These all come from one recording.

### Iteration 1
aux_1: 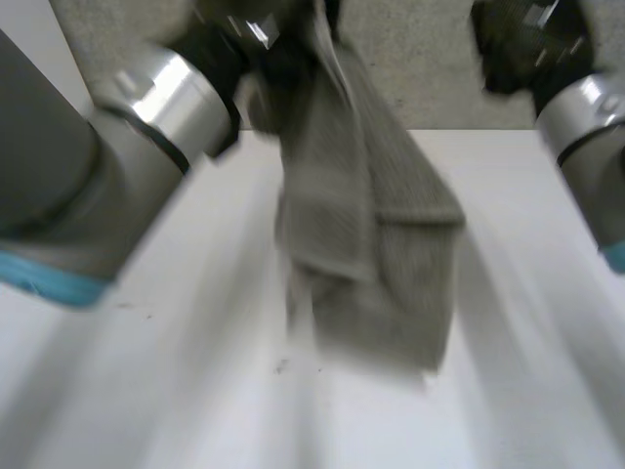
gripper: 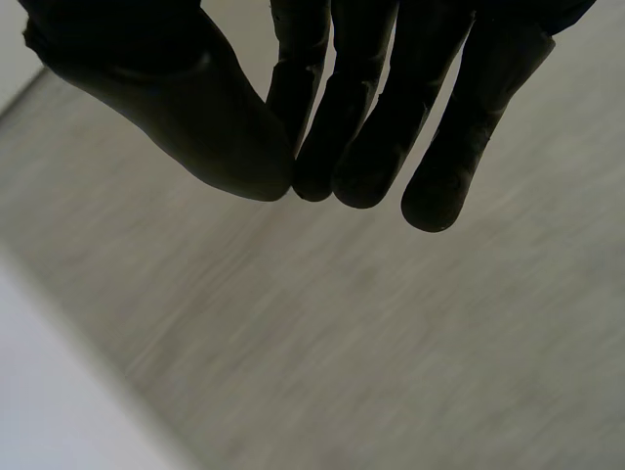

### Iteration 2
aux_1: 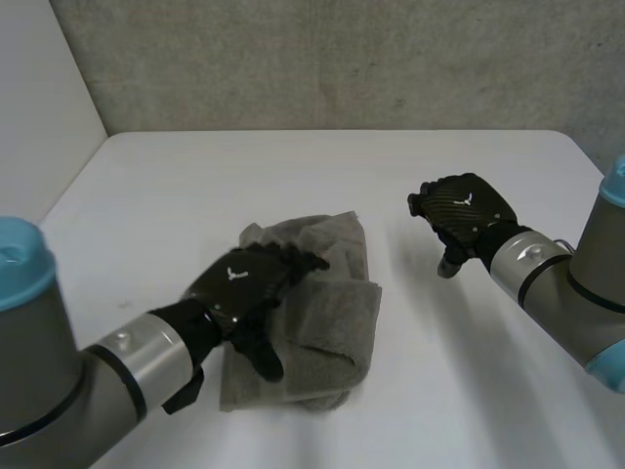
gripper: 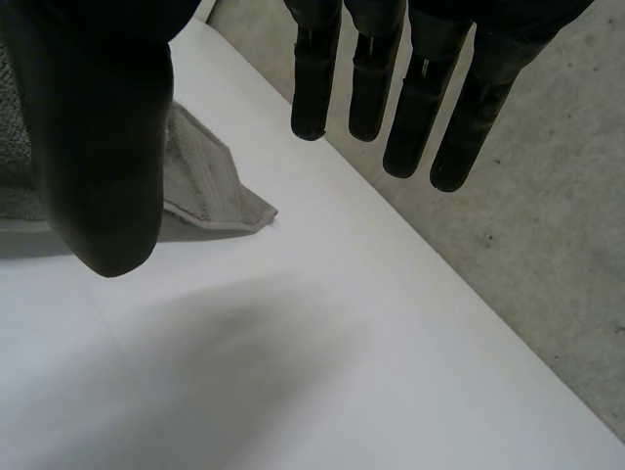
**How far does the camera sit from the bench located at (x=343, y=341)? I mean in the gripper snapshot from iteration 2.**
11.9 inches.

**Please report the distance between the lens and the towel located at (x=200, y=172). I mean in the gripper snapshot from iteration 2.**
I'd estimate 12.1 inches.

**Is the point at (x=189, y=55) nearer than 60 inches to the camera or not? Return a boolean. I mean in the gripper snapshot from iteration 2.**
True

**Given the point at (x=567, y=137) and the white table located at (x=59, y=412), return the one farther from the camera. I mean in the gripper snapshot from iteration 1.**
The point at (x=567, y=137) is further.

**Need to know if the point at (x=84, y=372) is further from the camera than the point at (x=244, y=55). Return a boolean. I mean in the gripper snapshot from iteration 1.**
False

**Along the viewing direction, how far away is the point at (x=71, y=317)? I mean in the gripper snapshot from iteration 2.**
7.5 inches or so.

